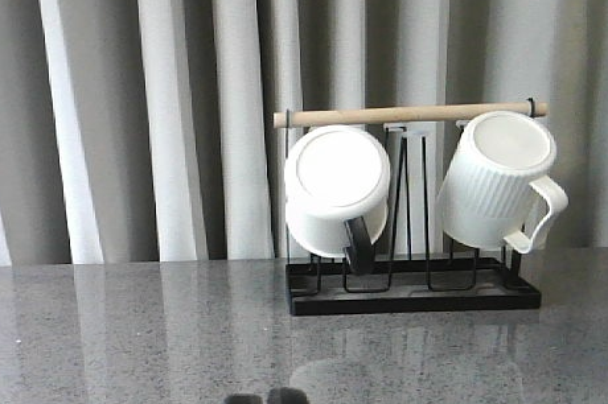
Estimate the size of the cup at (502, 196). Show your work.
Actual size ≈ 11.6 cm
Edges: (483, 248), (533, 120)
Size in the image = √((533 - 483)² + (248 - 120)²) = 137 px
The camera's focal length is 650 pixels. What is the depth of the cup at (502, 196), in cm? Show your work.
Depth = focal length × actual size / size in the image = 650 × 11.6 / 137 = 55.0 cm
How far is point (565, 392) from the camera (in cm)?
43.0
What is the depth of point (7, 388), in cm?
46.5
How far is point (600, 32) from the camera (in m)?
0.754
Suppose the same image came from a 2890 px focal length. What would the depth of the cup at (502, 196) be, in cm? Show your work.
Depth = focal length × actual size / size in the image = 2890 × 11.6 / 137 = 244.7 cm
